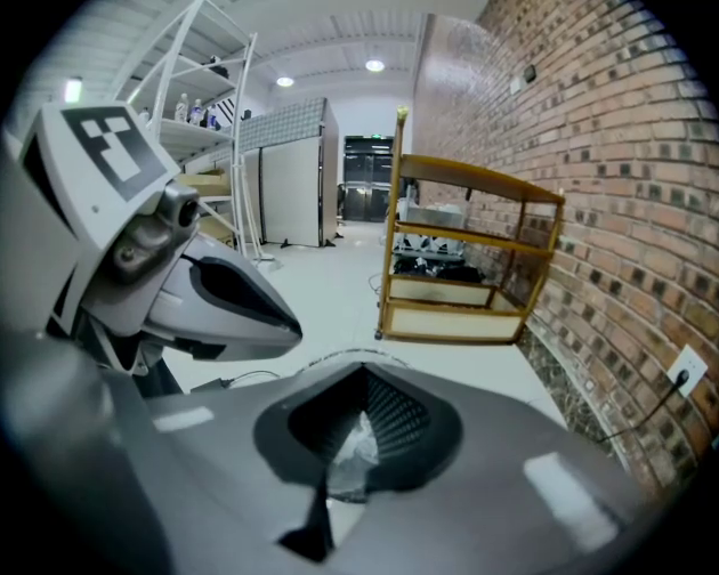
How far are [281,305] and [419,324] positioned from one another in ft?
1.945

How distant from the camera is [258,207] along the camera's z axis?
1930 mm

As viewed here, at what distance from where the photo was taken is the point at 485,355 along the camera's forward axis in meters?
0.599

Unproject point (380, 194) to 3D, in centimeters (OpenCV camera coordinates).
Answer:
(56.7, -252.4, 430.2)

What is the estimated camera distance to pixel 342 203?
4.534 meters

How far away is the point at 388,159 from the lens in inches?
159.24

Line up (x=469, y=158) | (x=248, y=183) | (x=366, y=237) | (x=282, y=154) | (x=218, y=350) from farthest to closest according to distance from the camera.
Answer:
1. (x=366, y=237)
2. (x=248, y=183)
3. (x=282, y=154)
4. (x=469, y=158)
5. (x=218, y=350)

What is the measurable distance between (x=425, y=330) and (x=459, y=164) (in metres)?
0.580

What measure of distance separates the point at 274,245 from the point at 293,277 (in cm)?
118.5

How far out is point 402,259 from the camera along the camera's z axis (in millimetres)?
1320

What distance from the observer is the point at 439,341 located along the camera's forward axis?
2.254 ft

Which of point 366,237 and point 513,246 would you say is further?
point 366,237

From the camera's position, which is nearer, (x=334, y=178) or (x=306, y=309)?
(x=306, y=309)

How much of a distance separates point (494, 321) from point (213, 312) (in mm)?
815

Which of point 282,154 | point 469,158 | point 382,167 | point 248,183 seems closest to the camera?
point 469,158

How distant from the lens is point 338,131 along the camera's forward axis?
1.831m

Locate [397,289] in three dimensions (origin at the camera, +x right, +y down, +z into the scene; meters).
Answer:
(0.198, 0.009, 0.878)

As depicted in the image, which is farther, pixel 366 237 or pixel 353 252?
pixel 366 237

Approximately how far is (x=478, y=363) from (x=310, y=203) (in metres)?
2.034

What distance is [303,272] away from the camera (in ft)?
4.353

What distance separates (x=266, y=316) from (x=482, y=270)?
1.296 meters

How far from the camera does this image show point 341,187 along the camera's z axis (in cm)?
428.4

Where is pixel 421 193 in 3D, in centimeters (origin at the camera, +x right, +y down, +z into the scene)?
(122.5, -185.7, 302.5)
